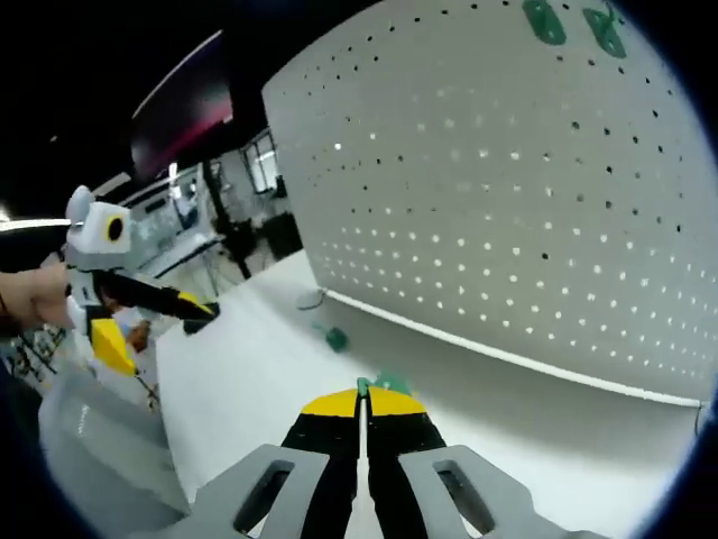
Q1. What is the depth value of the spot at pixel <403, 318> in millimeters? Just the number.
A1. 318

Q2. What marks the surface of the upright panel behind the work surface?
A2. It is covered with rows of small round holes.

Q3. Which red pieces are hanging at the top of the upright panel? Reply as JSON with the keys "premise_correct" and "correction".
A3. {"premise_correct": false, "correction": "The pieces hanging at the top of the panel are green, not red."}

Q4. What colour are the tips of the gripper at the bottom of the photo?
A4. Yellow

